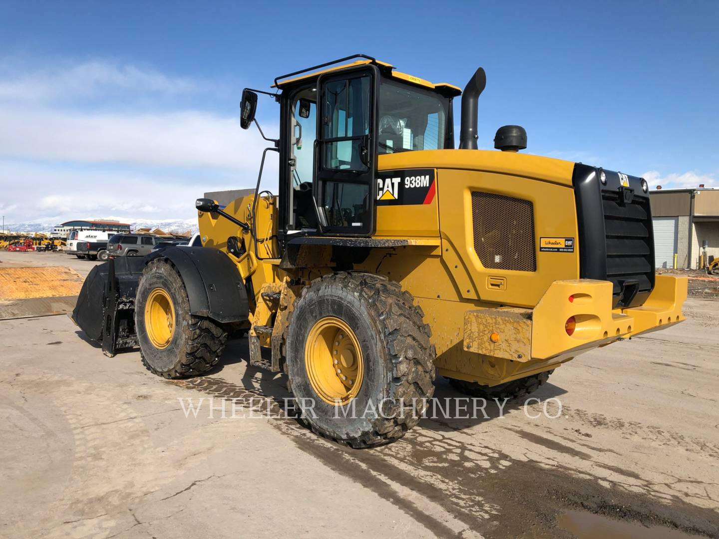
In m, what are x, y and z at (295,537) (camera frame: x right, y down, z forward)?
(-0.34, 1.43, 2.96)

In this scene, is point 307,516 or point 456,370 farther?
point 456,370

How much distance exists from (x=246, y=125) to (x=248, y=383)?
8.96 feet

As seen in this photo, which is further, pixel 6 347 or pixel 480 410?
pixel 6 347

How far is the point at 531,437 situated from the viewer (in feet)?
15.0

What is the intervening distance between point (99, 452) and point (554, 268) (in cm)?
344

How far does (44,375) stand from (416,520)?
485cm

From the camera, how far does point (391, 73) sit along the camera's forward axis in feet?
15.5

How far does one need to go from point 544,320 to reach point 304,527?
6.00 ft

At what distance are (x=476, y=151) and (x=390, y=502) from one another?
2.48 m

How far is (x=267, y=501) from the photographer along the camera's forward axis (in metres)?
3.34

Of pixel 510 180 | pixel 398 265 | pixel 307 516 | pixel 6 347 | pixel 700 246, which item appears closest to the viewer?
pixel 307 516

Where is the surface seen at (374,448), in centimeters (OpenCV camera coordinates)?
(12, 137, 423)

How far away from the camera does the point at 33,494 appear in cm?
335

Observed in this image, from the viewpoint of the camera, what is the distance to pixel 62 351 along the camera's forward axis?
7449mm

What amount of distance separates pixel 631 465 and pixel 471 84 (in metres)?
3.29

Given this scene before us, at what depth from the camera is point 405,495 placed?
11.4ft

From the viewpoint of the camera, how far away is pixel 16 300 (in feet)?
35.1

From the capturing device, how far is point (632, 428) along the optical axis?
4.83 meters

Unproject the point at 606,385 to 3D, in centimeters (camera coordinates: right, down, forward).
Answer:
(280, 131, 628)

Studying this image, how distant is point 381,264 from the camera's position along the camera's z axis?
469 cm

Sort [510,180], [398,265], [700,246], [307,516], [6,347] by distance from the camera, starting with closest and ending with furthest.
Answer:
[307,516] < [510,180] < [398,265] < [6,347] < [700,246]

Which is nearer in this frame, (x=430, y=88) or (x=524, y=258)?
(x=524, y=258)
